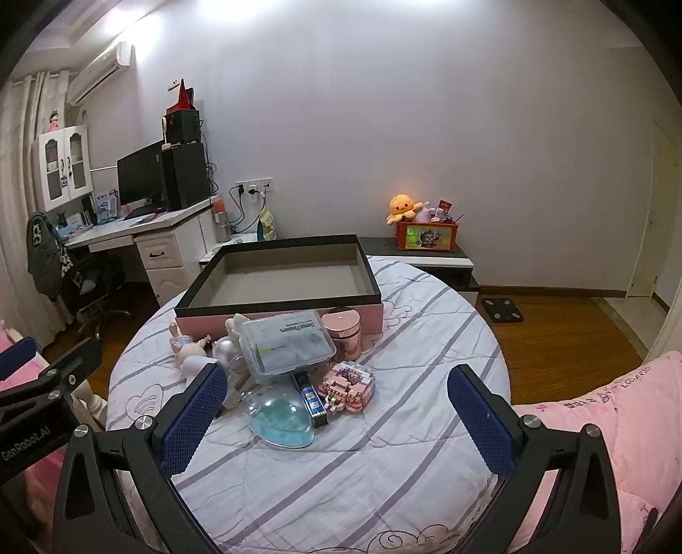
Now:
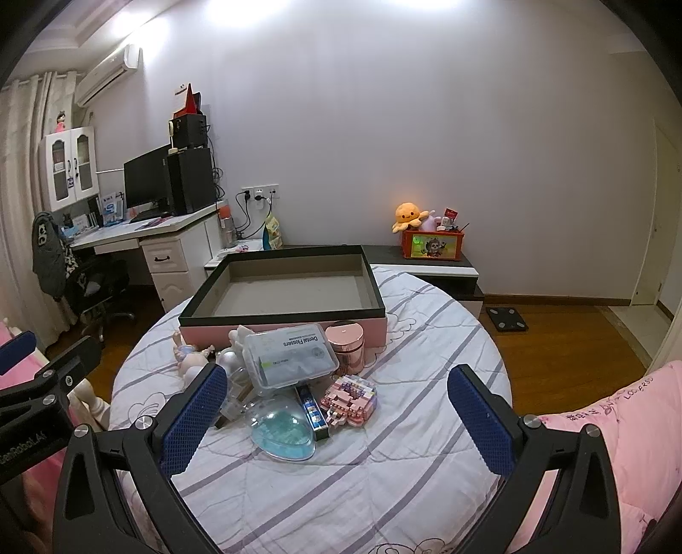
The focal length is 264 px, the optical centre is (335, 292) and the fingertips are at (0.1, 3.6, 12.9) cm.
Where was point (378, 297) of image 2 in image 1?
[374, 284]
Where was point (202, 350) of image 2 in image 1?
[199, 340]
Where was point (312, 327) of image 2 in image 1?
[308, 314]
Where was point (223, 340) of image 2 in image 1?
[220, 329]
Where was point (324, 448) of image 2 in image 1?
[323, 435]
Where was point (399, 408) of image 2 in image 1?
[397, 393]
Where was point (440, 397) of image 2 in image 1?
[438, 383]
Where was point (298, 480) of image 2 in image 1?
[298, 467]
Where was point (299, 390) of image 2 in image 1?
[296, 378]
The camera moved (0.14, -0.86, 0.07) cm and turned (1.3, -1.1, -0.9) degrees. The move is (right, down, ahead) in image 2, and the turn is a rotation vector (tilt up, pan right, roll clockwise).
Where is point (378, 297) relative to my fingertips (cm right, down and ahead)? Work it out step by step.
In image 1: (374, 284)
Lens distortion: small
Corrected for the turn = (374, 284) rotated by (-1.3, 1.1, 0.9) degrees = (379, 291)
Shift in y = 291 − 297 = -6 px, too small to triangulate
Depth by eye ≈ 35.2 cm
Right of the camera ≈ 5.9 cm
Down from the camera ≈ 0.7 cm
From the fingertips = (right, down, depth) − fingertips = (5.9, 0.7, 35.2) − (0.1, 3.6, 12.9) = (5.8, -2.9, 22.3) cm
Between the fingers? no
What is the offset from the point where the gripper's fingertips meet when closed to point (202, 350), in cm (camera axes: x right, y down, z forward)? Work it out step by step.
In image 1: (199, 340)
Lens distortion: too large to triangulate
Depth by eye ≈ 30.9 cm
Right of the camera ≈ -17.4 cm
Down from the camera ≈ 7.6 cm
From the fingertips = (right, down, depth) − fingertips = (-17.4, 7.6, 30.9) − (0.1, 3.6, 12.9) = (-17.5, 4.0, 18.0) cm
Between the fingers? no
